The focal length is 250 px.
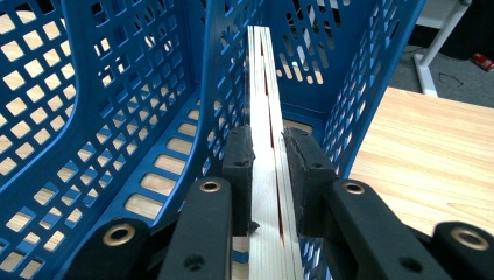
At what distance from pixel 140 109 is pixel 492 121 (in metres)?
0.41

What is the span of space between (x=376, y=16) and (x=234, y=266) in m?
0.20

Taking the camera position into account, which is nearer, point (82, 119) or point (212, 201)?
point (212, 201)

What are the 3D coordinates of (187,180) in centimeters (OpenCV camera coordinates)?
(-3.3, 2.3, 14.4)

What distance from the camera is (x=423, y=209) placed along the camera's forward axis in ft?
0.75

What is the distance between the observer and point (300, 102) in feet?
0.93

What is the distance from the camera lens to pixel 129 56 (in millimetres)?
189

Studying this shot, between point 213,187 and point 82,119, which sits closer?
point 213,187

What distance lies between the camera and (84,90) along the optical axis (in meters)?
0.16

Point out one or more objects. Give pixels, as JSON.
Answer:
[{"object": "book", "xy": [265, 105]}]

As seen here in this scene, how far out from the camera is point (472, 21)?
1.43 meters

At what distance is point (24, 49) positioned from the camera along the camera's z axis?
194mm

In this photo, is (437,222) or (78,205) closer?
(78,205)

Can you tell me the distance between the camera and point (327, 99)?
269 millimetres

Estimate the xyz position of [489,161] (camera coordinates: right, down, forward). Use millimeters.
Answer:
(262, 23, 271)

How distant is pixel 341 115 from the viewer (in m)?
0.19

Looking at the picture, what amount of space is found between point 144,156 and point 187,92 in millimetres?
91

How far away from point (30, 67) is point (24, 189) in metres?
0.29
